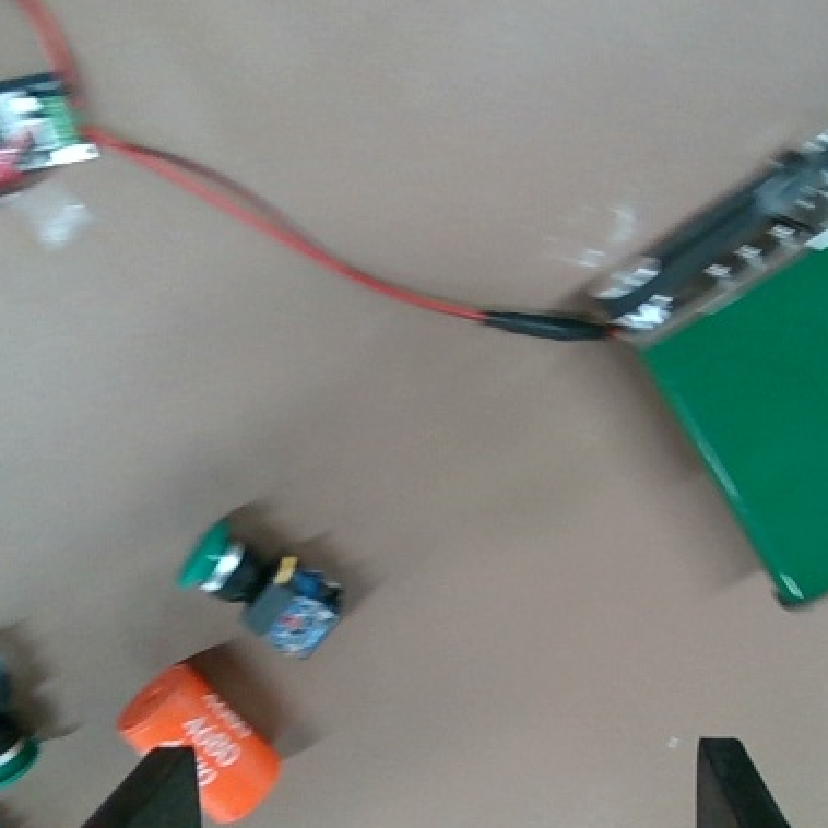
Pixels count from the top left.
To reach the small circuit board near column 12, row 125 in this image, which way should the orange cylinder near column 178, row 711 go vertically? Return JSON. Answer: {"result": "up"}
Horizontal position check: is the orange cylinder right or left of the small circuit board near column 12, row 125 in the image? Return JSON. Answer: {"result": "right"}
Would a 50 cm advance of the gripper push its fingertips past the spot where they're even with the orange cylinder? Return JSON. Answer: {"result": true}
